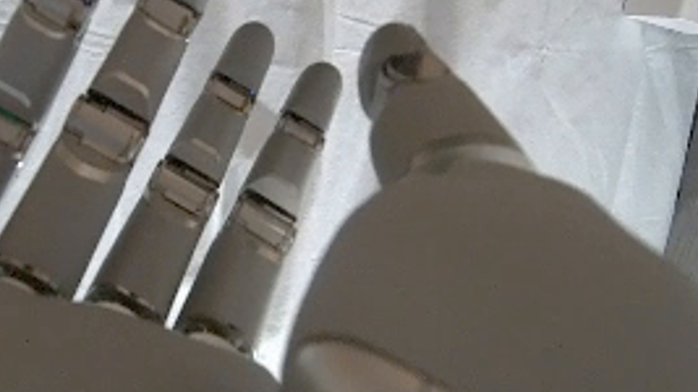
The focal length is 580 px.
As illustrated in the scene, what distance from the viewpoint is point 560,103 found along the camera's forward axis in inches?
35.27

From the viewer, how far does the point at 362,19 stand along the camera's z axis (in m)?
0.69

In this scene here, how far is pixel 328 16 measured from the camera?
2.127ft

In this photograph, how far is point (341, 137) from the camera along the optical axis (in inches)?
28.13

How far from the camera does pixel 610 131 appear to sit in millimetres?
974

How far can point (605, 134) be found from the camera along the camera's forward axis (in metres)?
0.97

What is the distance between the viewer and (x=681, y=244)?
7.312 ft

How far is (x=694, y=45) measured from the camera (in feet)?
3.41
